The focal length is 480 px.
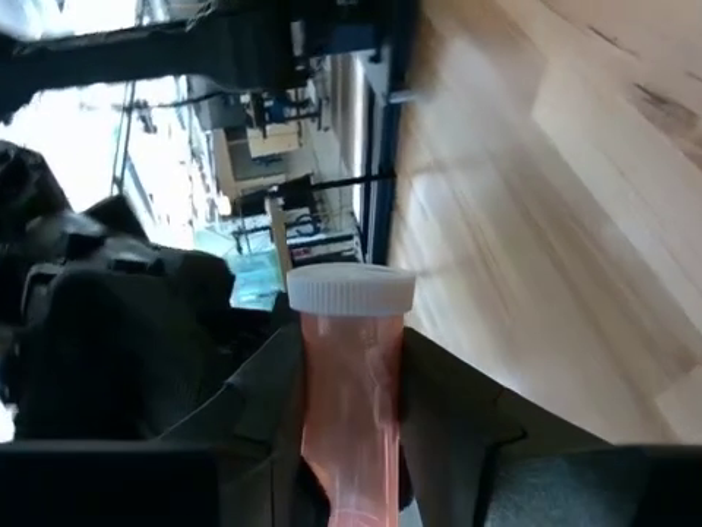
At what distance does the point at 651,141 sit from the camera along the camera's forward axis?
0.19 metres

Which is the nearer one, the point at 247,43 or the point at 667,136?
the point at 667,136

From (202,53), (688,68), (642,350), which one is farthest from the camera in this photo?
(202,53)

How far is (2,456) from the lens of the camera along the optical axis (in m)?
0.03

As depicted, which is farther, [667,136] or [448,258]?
[448,258]

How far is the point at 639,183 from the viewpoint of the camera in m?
0.20

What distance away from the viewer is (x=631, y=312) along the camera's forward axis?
22.2 centimetres

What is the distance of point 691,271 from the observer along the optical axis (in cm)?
18.6

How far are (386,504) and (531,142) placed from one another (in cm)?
23.6

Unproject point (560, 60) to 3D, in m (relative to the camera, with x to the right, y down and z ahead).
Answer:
(0.101, -0.098, 0.238)

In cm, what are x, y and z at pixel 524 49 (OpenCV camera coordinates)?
(9.3, -11.6, 26.5)

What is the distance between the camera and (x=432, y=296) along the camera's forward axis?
52.9 centimetres

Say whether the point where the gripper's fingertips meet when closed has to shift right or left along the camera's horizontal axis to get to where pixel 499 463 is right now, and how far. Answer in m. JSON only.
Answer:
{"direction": "right", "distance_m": 0.017}

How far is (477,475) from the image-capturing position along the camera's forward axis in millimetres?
64

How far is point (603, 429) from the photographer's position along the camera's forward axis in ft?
0.85

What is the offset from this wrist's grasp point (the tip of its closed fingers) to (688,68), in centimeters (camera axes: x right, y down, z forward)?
(11.4, -8.7, 6.2)

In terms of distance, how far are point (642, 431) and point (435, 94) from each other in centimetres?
29.2

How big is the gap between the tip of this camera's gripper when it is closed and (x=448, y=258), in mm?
354

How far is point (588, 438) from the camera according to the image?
64mm

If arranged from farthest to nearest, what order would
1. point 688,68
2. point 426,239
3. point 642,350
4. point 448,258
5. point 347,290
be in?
point 426,239, point 448,258, point 642,350, point 688,68, point 347,290

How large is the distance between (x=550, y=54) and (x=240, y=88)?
0.875 feet

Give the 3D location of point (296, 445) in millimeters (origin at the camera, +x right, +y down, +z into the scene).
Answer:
(-9, 31, 79)

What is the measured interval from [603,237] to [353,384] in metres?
0.18

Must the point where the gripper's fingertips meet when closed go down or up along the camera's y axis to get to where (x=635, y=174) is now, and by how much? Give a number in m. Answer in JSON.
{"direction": "up", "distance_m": 0.056}

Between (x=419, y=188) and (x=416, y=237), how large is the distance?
0.222 feet

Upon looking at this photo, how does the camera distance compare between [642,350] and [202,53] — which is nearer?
[642,350]

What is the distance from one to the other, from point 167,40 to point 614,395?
40.7cm
